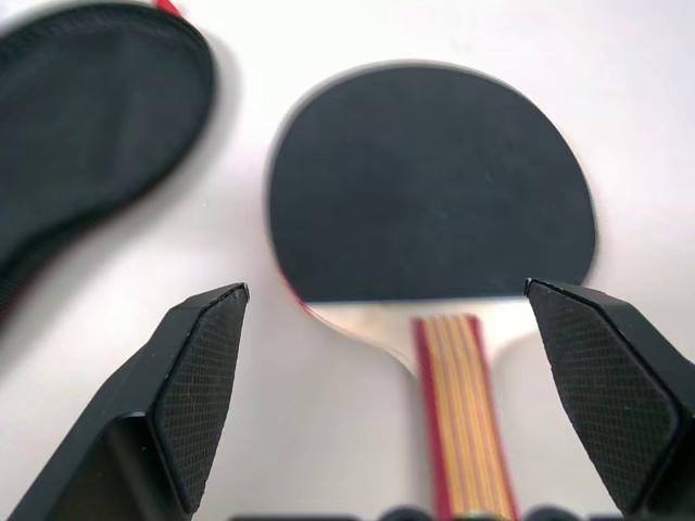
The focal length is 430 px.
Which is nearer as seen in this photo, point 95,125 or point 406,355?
point 406,355

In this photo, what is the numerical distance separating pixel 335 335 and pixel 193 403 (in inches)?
4.30

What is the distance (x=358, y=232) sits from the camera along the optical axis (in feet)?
0.630

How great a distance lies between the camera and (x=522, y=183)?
0.203 m

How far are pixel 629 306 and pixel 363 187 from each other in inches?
5.51

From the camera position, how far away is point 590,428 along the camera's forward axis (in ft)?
0.258

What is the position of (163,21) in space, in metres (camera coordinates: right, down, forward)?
(-0.109, -0.146, 0.259)

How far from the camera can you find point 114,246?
19.4 centimetres

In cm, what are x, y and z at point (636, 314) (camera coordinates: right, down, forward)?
(5.3, 1.0, 7.6)

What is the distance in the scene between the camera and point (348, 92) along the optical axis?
0.760 ft

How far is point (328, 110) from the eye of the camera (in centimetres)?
22.6

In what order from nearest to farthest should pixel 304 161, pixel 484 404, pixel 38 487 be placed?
pixel 38 487
pixel 484 404
pixel 304 161

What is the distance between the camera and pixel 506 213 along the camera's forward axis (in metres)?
0.195

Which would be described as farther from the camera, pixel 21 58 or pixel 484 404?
pixel 21 58

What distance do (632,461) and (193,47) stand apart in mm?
274

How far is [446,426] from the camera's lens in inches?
5.70

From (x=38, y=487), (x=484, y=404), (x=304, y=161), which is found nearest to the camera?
(x=38, y=487)

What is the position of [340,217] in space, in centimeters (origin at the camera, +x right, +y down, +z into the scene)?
(-0.1, -1.9, 19.6)

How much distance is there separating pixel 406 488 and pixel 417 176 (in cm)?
13.4

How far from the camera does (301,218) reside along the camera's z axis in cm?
19.5

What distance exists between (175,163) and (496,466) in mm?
192

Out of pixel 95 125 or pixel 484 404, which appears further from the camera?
pixel 95 125

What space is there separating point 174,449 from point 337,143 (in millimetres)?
177
